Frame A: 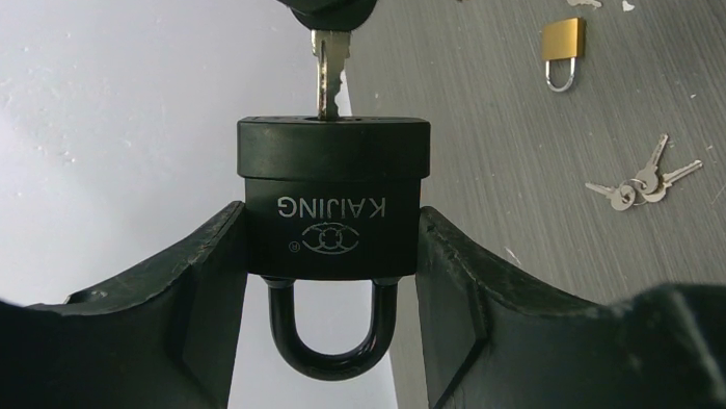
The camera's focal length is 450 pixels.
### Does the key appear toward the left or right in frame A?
right

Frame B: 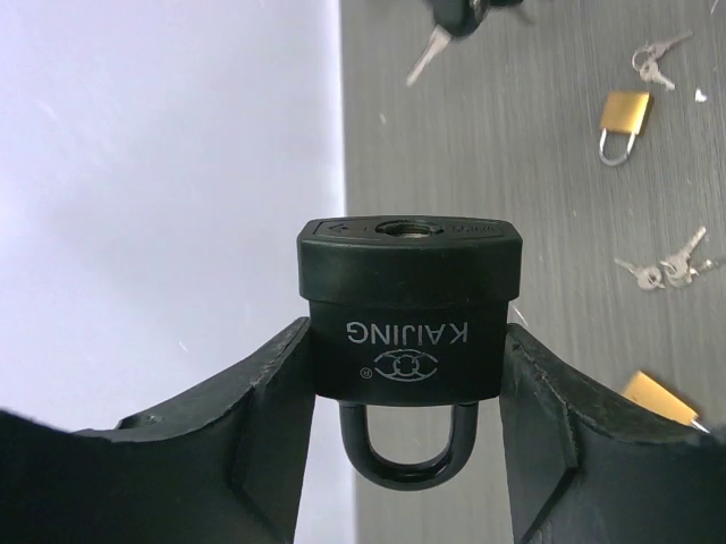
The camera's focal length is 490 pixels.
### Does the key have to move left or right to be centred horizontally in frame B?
left

